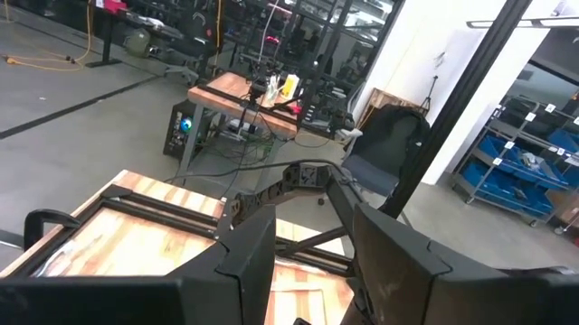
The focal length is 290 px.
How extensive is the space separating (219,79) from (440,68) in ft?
11.985

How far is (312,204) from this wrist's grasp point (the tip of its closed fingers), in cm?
286.9

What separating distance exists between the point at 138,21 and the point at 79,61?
3.099 feet

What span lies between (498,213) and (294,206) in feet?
12.666

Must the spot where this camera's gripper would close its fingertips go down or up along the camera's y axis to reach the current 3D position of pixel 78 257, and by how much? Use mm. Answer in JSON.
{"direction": "down", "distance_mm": 177}

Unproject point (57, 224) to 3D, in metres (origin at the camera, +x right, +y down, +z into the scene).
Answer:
(-0.532, 0.134, 0.659)

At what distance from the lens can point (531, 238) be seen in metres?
4.268

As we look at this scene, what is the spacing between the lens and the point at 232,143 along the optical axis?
291.2 cm

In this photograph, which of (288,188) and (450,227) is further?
(450,227)

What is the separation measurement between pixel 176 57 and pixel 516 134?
5276mm

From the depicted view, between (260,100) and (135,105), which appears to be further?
(135,105)

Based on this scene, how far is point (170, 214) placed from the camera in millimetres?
823

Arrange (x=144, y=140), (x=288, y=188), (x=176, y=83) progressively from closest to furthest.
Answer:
(x=288, y=188)
(x=144, y=140)
(x=176, y=83)

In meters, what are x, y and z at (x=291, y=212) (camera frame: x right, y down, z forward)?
(0.004, 0.435, 2.700)

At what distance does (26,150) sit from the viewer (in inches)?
83.26

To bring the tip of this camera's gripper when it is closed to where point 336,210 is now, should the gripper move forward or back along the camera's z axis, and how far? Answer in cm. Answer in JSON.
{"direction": "forward", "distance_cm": 34.9}

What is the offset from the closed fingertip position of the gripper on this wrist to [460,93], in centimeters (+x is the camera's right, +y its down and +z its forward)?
(36.1, -17.7, 53.0)

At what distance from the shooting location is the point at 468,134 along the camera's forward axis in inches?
170.11

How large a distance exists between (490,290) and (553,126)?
228.85 inches

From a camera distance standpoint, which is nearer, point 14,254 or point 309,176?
point 309,176

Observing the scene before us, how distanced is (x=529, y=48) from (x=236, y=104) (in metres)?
4.010

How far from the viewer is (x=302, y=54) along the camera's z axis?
13.705 feet

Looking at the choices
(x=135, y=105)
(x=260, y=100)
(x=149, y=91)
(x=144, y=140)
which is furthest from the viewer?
(x=149, y=91)

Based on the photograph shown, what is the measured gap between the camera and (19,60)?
10.593 feet

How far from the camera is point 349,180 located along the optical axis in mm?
483

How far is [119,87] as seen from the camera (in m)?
3.672

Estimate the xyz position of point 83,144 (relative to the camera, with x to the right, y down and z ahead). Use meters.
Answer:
(-1.726, -0.170, 2.412)
